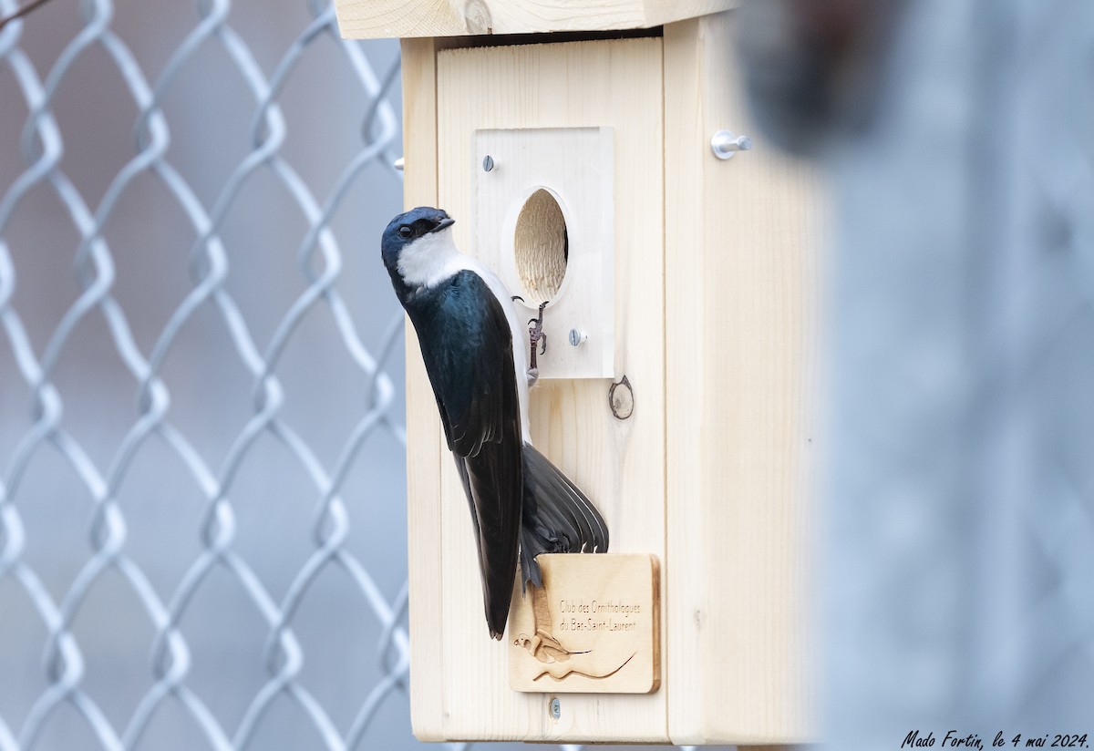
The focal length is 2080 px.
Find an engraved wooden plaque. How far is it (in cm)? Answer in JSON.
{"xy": [587, 625], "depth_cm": 70.1}
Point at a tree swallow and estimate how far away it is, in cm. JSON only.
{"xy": [486, 406], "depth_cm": 68.3}
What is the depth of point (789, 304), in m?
0.69
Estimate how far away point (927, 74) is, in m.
0.38
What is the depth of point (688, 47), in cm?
68.2
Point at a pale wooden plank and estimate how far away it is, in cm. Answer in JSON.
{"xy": [563, 405], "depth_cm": 71.1}
